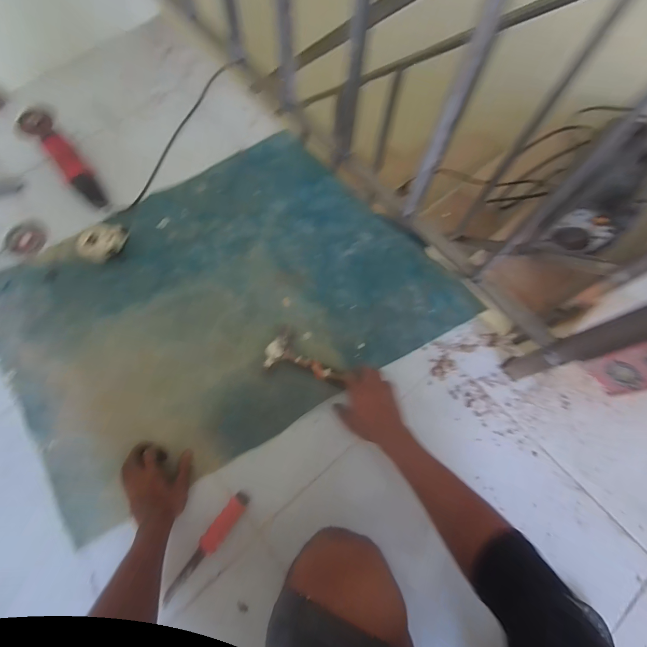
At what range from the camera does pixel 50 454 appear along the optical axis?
0.643m

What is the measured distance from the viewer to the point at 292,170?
2.714 feet

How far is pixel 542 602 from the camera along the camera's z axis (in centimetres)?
32.0

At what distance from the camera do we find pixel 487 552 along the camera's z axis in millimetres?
403

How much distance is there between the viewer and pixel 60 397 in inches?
26.89

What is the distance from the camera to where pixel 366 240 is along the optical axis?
30.95 inches

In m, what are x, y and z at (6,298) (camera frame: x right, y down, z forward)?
(-0.670, -0.053, 0.728)

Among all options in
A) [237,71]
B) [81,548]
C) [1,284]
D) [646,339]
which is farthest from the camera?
[237,71]

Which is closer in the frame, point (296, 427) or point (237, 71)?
point (296, 427)

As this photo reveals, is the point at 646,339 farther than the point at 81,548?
No

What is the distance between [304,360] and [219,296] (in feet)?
0.784

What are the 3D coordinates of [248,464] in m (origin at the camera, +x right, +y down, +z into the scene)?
(-0.142, 0.267, 0.651)

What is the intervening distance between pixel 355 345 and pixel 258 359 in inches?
8.03

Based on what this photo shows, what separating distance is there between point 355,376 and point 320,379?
7.9 cm

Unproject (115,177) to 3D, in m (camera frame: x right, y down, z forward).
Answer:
(-0.522, -0.366, 0.864)

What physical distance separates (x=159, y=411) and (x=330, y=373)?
1.131 feet

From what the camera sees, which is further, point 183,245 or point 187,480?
point 183,245

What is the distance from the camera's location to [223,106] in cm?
90.4

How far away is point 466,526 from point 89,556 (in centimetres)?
62.2

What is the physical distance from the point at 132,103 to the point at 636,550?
59.50 inches

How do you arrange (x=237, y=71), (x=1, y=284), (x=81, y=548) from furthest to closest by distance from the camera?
(x=237, y=71) → (x=1, y=284) → (x=81, y=548)

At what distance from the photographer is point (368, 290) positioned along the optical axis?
759mm

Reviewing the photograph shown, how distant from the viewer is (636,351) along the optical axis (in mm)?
438
